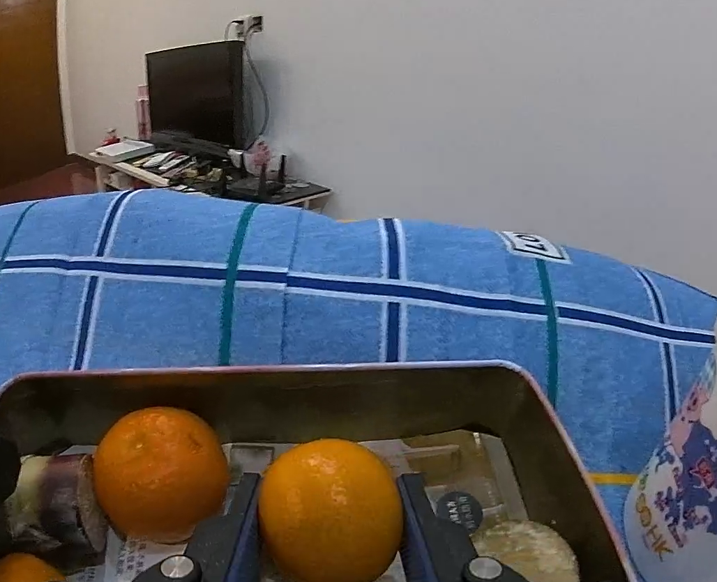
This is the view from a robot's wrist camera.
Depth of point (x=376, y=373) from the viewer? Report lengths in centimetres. 14.7 centimetres
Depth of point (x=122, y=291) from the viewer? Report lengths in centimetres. 19.4 centimetres
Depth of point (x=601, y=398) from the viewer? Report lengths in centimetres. 18.2 centimetres
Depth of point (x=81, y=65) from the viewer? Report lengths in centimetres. 276.6 centimetres
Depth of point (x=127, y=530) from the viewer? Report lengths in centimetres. 10.8 centimetres
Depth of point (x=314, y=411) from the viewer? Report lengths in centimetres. 15.4 centimetres
